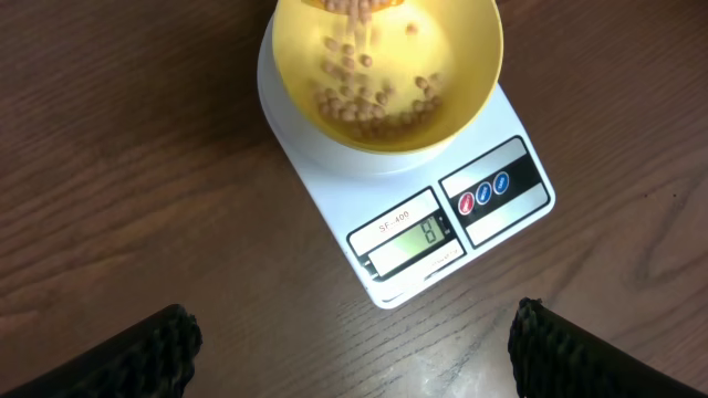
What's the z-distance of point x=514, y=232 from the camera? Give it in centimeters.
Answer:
25.7
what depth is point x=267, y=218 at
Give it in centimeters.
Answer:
25.6
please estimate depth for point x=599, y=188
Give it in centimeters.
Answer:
27.6
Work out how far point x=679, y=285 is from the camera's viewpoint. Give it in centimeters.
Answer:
28.0
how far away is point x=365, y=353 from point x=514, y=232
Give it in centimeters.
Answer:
13.8
